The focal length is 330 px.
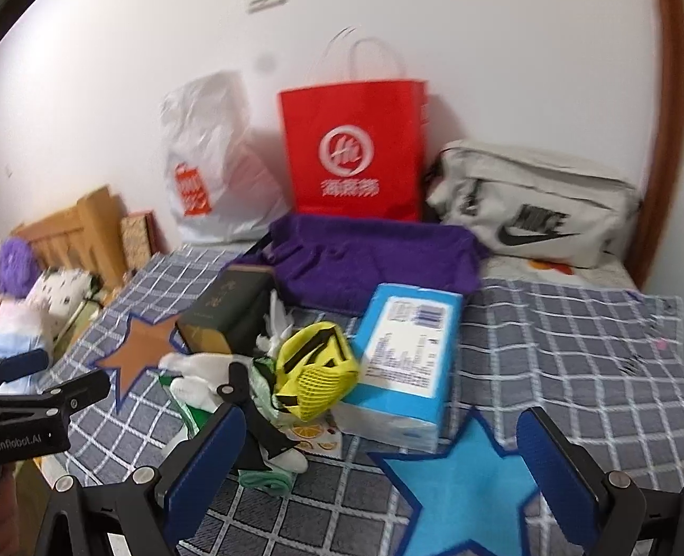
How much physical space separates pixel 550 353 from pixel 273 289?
33.8cm

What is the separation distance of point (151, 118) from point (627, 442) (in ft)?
3.69

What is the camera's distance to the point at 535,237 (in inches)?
17.66

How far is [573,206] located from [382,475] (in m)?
0.47

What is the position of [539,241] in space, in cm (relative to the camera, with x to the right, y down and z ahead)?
(31.2, -6.6, 45.0)

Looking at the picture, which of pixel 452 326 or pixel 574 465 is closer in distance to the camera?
pixel 574 465

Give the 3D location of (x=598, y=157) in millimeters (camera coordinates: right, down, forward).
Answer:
(489, -260, 463)

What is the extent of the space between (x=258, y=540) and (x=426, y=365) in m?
0.20

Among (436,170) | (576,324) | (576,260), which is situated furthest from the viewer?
(436,170)

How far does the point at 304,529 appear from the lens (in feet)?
0.64

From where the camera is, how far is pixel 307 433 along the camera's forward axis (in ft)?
0.84

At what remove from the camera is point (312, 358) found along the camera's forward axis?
0.887 feet

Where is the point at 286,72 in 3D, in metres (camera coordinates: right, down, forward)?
(-0.126, -0.425, 0.570)

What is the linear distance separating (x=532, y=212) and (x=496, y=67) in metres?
0.29

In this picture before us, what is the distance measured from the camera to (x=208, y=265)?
56.0cm

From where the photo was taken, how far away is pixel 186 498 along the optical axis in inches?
2.44

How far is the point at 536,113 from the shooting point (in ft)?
1.55

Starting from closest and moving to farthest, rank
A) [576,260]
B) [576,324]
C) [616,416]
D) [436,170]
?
[616,416] < [576,324] < [576,260] < [436,170]

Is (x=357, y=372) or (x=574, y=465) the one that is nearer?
(x=574, y=465)

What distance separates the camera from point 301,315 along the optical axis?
41.5cm

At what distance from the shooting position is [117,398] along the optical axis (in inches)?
12.54

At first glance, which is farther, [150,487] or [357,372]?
[357,372]

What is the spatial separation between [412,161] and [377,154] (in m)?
0.06
